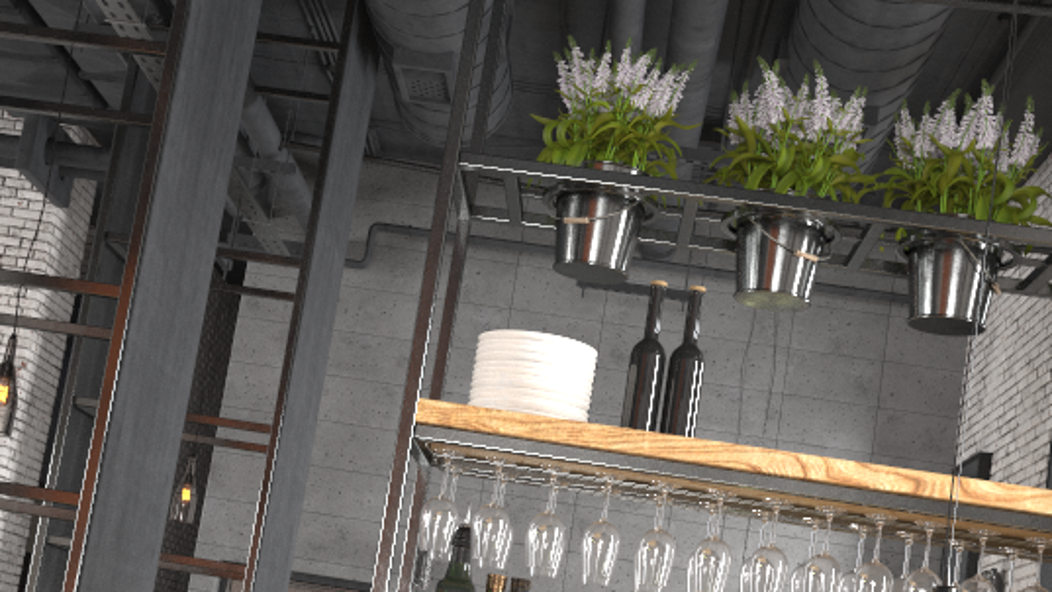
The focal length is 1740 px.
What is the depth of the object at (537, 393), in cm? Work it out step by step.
Endpoints: (469, 395), (590, 399)
Actual span: about 33.6 cm
Span in pixels = sqrt((590 - 469)^2 + (399 - 395)^2) = 121 px
Distance from the camera = focal length * actual span / span in pixels = 1740 * 33.6 / 121 = 483.2 cm
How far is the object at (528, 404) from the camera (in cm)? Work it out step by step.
Endpoints: (473, 391), (588, 408)
Actual span: about 32.1 cm
Span in pixels = sqrt((588 - 473)^2 + (408 - 391)^2) = 116 px
Distance from the camera = focal length * actual span / span in pixels = 1740 * 32.1 / 116 = 481.5 cm
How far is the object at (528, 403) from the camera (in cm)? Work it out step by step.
Endpoints: (469, 397), (588, 408)
Actual span: about 33.2 cm
Span in pixels = sqrt((588 - 469)^2 + (408 - 397)^2) = 120 px
Distance from the camera = focal length * actual span / span in pixels = 1740 * 33.2 / 120 = 481.4 cm
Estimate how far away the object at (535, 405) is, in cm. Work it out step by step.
Endpoints: (471, 396), (588, 413)
Actual span: about 32.7 cm
Span in pixels = sqrt((588 - 471)^2 + (413 - 396)^2) = 118 px
Distance from the camera = focal length * actual span / span in pixels = 1740 * 32.7 / 118 = 482.2 cm
